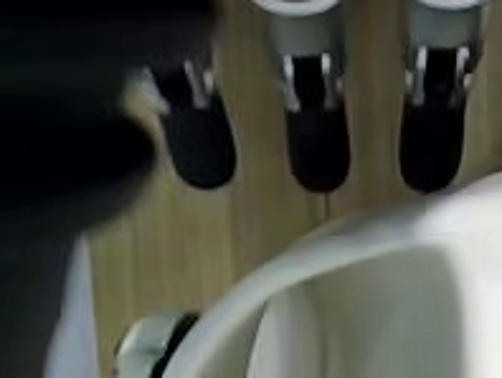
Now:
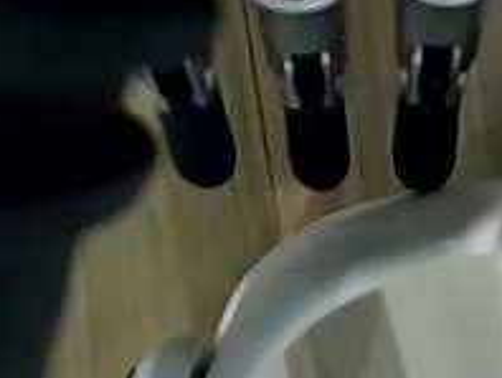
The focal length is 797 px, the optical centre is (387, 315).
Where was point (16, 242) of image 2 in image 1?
on the gripper
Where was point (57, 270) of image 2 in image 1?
on the gripper
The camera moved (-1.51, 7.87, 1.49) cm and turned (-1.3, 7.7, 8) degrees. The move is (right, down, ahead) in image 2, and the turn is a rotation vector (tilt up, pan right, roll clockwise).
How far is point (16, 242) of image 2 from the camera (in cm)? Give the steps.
Match in image 1: it moves with the camera, so can't triangulate
Estimated depth ≈ 5.6 cm
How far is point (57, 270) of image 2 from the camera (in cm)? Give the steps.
Match in image 1: it moves with the camera, so can't triangulate
Estimated depth ≈ 6.1 cm
